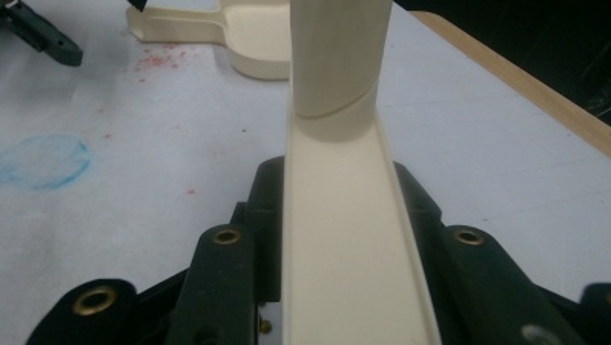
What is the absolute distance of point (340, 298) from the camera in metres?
0.067

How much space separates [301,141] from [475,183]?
0.166 m

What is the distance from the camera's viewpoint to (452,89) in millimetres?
314

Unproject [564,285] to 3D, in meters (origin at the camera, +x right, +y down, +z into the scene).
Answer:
(0.133, 0.059, 0.172)

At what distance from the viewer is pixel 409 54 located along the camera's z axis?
358 mm

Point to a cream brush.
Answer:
[338,85]

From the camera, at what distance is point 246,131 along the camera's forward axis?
22.7 cm

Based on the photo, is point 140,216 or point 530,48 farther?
point 530,48

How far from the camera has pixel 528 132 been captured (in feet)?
0.908

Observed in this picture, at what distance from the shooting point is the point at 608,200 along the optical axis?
0.746 ft

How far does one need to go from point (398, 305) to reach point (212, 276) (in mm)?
36

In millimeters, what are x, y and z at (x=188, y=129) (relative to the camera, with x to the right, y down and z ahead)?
(-78, -28, 220)

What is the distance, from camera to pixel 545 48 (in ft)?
3.993

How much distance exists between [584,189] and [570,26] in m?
1.299

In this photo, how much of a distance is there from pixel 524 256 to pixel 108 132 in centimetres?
25.5

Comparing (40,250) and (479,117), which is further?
(479,117)

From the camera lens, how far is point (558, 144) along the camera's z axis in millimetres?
269

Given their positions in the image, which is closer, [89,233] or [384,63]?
[89,233]
